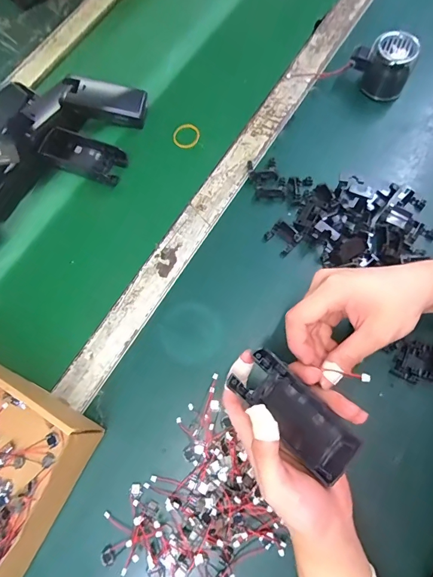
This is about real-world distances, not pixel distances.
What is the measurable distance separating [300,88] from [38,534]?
1.866 ft

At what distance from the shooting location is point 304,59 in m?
0.506

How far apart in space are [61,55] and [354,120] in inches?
16.83

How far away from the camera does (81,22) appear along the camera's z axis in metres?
0.554

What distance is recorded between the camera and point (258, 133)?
47.7 centimetres

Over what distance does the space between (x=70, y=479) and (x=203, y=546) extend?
135 millimetres

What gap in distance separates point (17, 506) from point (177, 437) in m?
0.161

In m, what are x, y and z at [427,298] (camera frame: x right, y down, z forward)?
(0.166, 0.008, 0.290)

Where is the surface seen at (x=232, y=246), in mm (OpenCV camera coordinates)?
(19, -49, 438)

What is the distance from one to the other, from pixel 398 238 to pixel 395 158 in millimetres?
119

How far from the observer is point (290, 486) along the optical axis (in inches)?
10.22

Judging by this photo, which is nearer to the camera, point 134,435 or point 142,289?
point 134,435

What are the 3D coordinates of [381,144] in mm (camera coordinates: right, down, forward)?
(205, -179, 459)

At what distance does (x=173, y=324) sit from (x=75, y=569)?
0.795 ft

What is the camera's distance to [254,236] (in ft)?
1.444

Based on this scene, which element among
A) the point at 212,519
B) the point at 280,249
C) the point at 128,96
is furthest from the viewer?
the point at 128,96

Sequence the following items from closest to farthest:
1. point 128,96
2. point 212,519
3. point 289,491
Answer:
point 289,491 < point 212,519 < point 128,96

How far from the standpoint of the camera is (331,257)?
16.23 inches

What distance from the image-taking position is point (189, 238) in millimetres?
435

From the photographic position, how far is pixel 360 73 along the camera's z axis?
0.481 metres

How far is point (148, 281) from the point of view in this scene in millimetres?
421

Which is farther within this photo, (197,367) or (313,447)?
(197,367)

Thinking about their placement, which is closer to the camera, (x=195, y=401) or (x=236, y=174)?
(x=195, y=401)
